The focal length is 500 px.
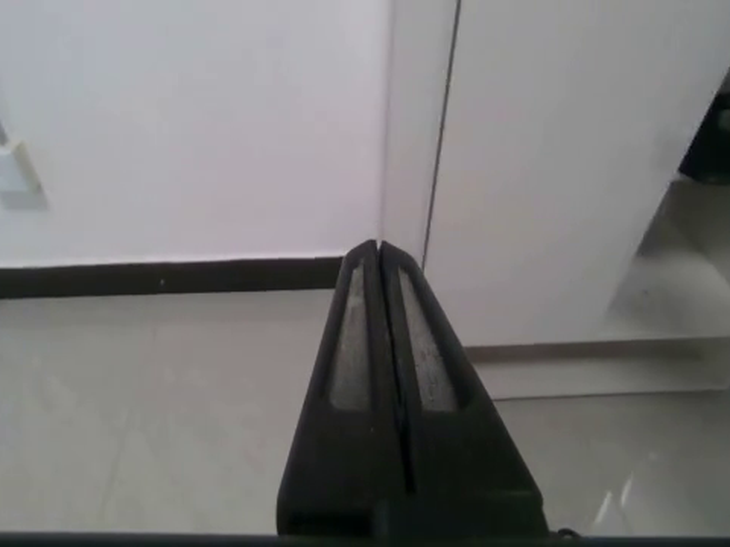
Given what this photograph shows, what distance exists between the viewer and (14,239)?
2.394ft

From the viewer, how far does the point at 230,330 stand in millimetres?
780

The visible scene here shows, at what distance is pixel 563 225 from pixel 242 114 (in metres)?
0.429

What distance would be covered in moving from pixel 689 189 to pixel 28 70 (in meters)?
0.939

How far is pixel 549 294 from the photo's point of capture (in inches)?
23.29

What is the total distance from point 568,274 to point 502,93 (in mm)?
246

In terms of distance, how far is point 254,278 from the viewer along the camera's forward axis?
0.817 meters

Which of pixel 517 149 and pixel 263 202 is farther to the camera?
pixel 263 202

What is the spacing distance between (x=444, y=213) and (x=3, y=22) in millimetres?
567

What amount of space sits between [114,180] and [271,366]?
1.175 ft

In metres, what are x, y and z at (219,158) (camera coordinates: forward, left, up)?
(0.694, 0.209, 0.164)

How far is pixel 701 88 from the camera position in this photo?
44.4 cm

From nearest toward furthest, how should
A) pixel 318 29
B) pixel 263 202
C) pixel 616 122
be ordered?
pixel 616 122
pixel 318 29
pixel 263 202

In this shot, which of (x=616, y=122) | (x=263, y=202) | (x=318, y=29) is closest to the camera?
(x=616, y=122)

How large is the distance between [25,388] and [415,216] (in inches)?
24.44

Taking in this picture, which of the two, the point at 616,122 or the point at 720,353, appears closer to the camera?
the point at 616,122

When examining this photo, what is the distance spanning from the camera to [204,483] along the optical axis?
61.3cm

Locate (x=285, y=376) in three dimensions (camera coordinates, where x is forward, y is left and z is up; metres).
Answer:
(0.733, 0.122, -0.154)

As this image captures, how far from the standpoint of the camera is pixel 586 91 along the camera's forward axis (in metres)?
0.432

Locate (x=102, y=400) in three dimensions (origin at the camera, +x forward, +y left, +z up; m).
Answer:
(0.681, 0.379, -0.183)

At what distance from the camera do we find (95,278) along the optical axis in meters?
0.779

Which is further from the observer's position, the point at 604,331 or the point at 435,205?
the point at 604,331

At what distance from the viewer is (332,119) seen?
0.678 metres
